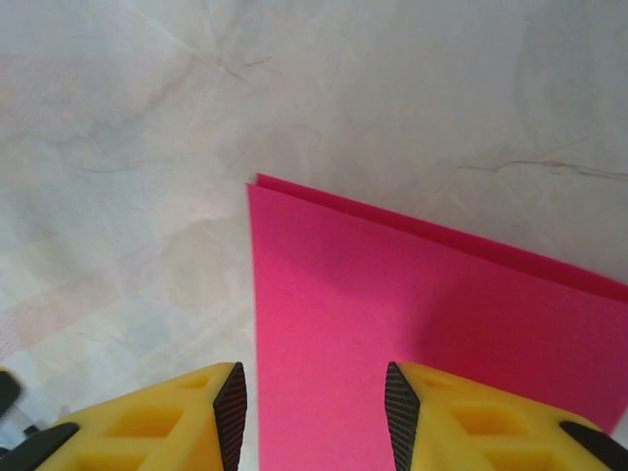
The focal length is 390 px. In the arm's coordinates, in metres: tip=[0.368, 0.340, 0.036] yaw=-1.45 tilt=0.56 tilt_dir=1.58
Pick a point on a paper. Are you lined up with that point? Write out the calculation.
Paper: pixel (358, 293)
Where the gripper would land: (355, 334)
Offset right in the picture: about 0.001 m
Offset up in the picture: about 0.014 m
Picture right, in the arm's axes = (cos(yaw), sin(yaw)) = (cos(-1.45), sin(-1.45)) = (0.121, -0.993)
Picture up, in the arm's axes = (-sin(yaw), cos(yaw)) = (0.993, 0.121)
Move = offset right * picture right + offset up * picture up = 0.001 * (0.121, -0.993) + 0.014 * (0.993, 0.121) = (0.014, 0.001) m
New position = tip + move = (0.368, 0.340) + (0.014, 0.001) = (0.382, 0.341) m
Distance to move = sqrt(0.014^2 + 0.001^2) = 0.014 m
Lined up (within 0.02 m)? 0.014 < 0.02, so yes
